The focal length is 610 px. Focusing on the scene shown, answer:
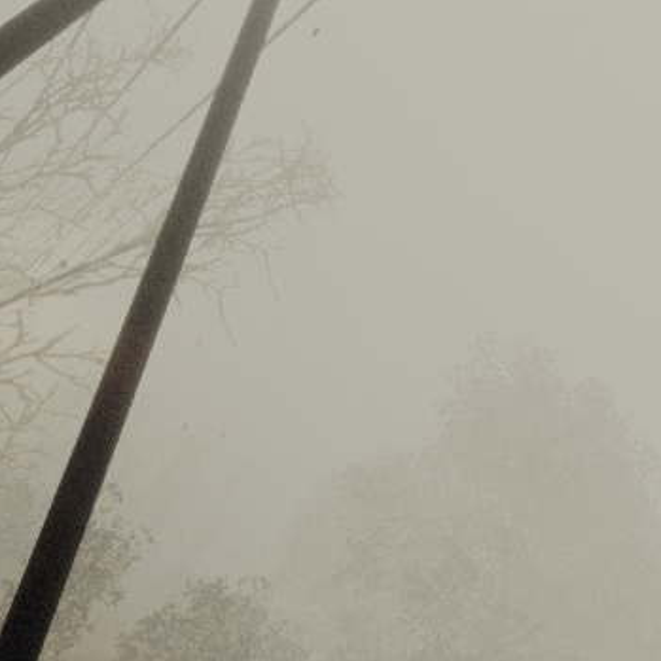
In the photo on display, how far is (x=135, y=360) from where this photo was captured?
4.29 metres

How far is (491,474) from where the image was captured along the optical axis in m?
26.1

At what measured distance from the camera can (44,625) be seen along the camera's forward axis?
3986mm

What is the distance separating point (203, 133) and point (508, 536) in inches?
873

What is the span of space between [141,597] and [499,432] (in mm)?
25249

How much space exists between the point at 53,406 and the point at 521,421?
90.4 ft

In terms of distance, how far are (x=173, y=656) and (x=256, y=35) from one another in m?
18.8

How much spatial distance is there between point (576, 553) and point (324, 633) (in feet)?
79.0

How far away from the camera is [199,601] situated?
18578mm

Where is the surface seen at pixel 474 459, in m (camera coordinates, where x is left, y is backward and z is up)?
(-6.36, -27.24, -5.36)

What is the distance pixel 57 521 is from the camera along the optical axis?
4037 millimetres

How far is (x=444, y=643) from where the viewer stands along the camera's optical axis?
75.1ft

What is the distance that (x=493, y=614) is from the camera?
22841 millimetres

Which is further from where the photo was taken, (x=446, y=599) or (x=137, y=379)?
(x=446, y=599)

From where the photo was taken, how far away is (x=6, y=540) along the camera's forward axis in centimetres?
2622

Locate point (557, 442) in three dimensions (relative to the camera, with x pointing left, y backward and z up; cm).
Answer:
(-933, -2519, -434)

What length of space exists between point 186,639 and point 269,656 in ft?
17.5
